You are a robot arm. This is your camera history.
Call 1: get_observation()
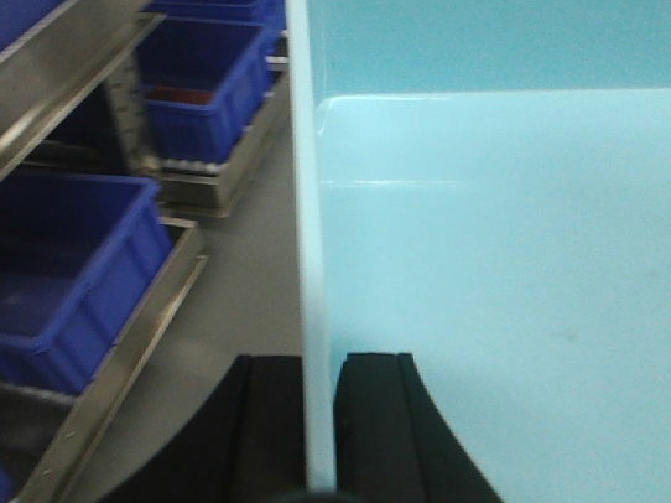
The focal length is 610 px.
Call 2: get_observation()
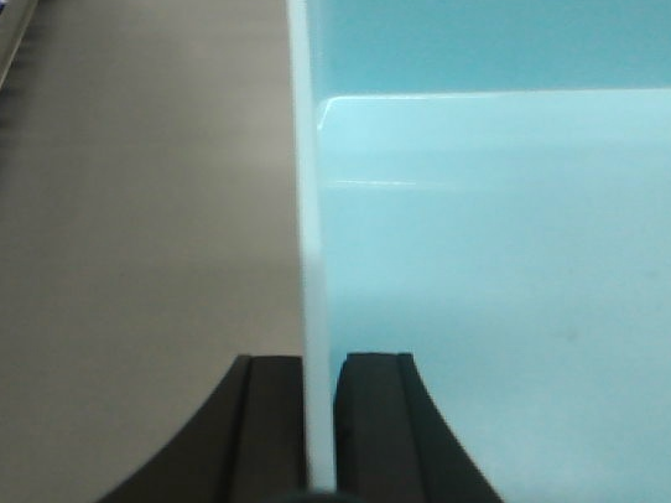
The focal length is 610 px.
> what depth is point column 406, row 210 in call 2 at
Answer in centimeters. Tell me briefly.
Approximately 24 centimeters.
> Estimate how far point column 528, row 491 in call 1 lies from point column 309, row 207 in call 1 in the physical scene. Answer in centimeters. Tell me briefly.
It's about 10 centimeters.
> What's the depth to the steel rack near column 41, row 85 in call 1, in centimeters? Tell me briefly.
74 centimeters.
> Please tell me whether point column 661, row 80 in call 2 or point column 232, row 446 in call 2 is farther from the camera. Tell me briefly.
My answer is point column 661, row 80 in call 2.
